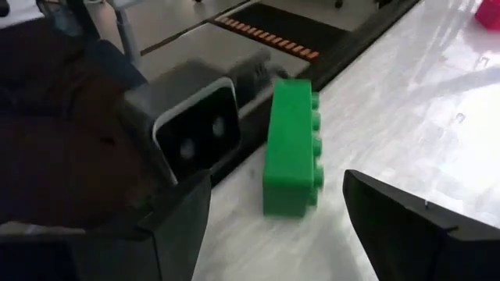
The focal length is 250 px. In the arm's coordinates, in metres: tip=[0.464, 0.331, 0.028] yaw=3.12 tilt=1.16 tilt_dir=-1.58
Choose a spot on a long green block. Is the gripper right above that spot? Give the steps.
Long green block: at (289, 148)
Where the gripper would land: (274, 184)
Offset right in the image ≈ 0.007 m
Offset up in the image ≈ 0.012 m
Image right, in the arm's axes = (cos(yaw), sin(yaw)) = (cos(3.12), sin(3.12)) = (-1.000, 0.022)
Image up, in the arm's axes = (-sin(yaw), cos(yaw)) = (-0.022, -1.000)
Move = offset right × image right + offset up × image up = 0.007 × (-1.000, 0.022) + 0.012 × (-0.022, -1.000) = (-0.007, -0.012) m
Target = tip + move = (0.464, 0.331) + (-0.007, -0.012) = (0.457, 0.319) m
Distance to move = √((-0.007)² + (-0.012)²) = 0.014 m
Lined up (within 0.02 m)? 0.014 < 0.02, so yes
